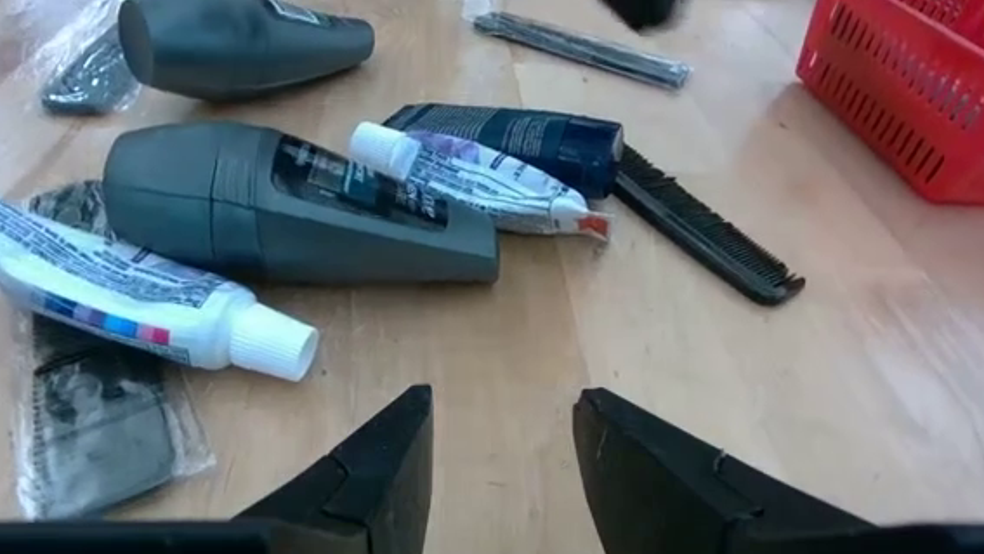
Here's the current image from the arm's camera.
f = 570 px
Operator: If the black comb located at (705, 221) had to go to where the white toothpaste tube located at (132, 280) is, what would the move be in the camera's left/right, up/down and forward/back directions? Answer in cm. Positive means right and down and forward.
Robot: -17.8, 2.6, -6.7
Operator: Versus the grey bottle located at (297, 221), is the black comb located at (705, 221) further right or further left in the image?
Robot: right
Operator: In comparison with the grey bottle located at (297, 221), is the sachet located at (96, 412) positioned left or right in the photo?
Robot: left
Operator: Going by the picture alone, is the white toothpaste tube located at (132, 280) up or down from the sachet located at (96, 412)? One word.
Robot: up
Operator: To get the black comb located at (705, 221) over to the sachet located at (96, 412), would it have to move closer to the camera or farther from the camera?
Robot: closer
